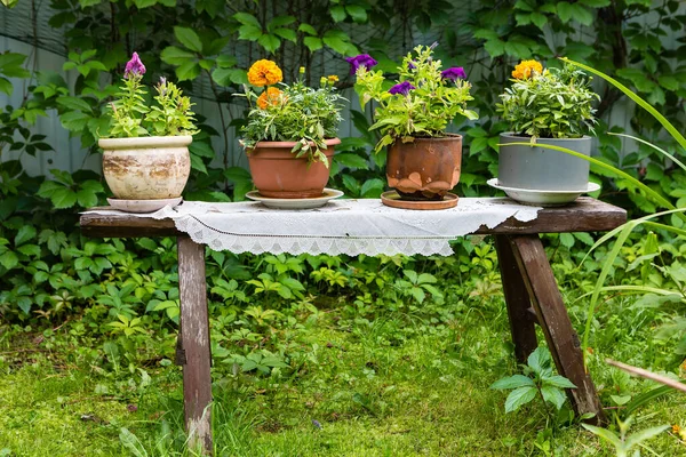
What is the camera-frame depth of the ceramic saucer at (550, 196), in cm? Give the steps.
Edges: (487, 184), (600, 189)
Actual size across the line of sight: about 35.0 cm
Size in the image = sqrt((600 - 487)^2 + (189 - 184)^2) = 113 px
Focal length: about 800 px
Depth = focal length * actual size / size in the image = 800 * 35.0 / 113 = 247.8 cm
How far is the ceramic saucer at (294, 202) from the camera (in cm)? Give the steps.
Edges: (245, 196), (344, 193)
Actual size across the line of sight: about 30.1 cm
Size in the image = sqrt((344 - 245)^2 + (196 - 193)^2) = 99 px
Depth = focal length * actual size / size in the image = 800 * 30.1 / 99 = 243.2 cm
